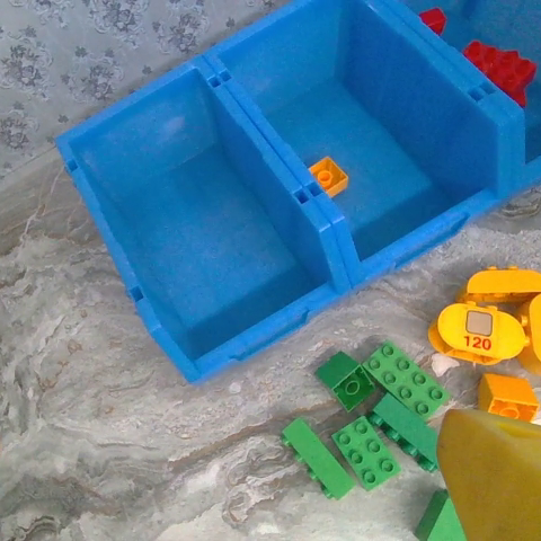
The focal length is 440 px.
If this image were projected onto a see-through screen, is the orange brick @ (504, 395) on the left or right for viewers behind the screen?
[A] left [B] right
A

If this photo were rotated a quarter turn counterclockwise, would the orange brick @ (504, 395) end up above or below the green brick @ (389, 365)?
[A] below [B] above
B

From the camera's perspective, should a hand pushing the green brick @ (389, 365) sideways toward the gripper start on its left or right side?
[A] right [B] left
A

